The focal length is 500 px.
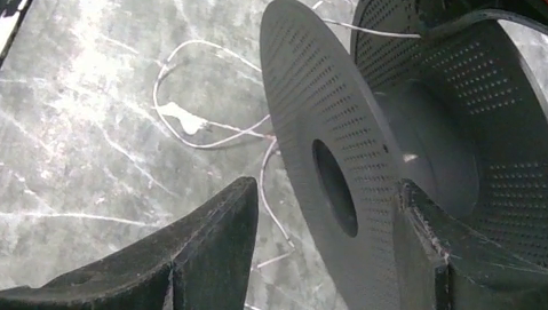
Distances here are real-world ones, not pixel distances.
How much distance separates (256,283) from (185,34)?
7.37 inches

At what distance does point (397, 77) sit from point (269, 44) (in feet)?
0.238

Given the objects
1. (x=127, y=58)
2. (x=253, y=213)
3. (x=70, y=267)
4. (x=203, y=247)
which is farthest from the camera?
(x=127, y=58)

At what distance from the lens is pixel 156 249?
99 millimetres

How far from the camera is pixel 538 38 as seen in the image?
1.376 ft

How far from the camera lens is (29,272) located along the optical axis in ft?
1.083

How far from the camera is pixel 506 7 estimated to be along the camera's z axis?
14.9 cm

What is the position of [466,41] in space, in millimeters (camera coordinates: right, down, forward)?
(84, -50, 207)

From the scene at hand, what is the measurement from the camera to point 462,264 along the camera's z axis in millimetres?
77

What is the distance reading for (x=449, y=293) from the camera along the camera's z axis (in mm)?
68

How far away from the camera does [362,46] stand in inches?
11.64

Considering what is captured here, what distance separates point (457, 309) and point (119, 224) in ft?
1.006

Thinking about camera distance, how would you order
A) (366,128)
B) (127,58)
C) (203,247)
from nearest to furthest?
(203,247) → (366,128) → (127,58)

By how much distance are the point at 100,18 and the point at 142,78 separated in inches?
2.14

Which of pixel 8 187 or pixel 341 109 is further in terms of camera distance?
pixel 8 187

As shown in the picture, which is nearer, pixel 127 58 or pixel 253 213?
pixel 253 213

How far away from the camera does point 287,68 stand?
249mm

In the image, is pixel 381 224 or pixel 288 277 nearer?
pixel 381 224

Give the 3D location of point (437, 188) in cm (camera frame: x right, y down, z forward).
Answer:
(7.8, 1.6, 22.9)

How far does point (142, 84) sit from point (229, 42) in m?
0.070

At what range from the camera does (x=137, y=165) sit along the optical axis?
352 mm

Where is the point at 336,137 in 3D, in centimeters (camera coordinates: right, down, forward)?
(2.8, -0.8, 21.6)

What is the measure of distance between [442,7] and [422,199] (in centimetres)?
11.5
